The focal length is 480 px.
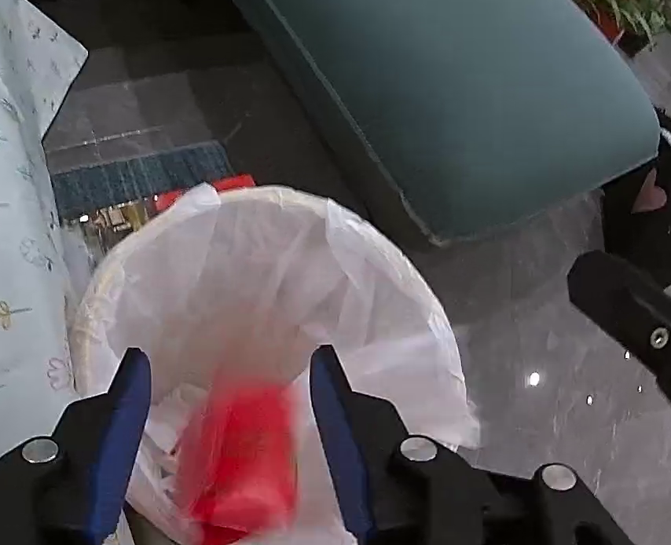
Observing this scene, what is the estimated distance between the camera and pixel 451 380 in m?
0.324

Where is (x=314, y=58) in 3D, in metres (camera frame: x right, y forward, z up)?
(-0.018, 0.575, 0.271)

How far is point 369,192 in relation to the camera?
0.577m

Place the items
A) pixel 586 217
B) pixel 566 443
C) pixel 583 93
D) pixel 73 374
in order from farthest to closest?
pixel 586 217 > pixel 566 443 > pixel 583 93 > pixel 73 374

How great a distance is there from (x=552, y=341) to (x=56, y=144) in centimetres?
103.7

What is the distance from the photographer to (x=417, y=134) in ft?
1.658

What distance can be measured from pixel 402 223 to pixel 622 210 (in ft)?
3.039

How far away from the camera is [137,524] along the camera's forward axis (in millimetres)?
208

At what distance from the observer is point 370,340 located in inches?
15.25

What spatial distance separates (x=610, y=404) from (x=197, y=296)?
98.9cm

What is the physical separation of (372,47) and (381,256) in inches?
12.00

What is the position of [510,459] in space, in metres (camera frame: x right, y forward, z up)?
(0.330, 0.796, -0.337)

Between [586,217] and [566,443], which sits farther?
[586,217]

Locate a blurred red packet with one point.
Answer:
(247, 461)

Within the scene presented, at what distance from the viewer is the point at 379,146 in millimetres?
531

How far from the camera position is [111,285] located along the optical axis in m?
0.254

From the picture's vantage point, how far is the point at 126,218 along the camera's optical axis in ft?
1.788

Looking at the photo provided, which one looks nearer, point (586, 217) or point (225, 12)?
point (225, 12)

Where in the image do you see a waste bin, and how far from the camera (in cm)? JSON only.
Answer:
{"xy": [384, 265], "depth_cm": 35.3}
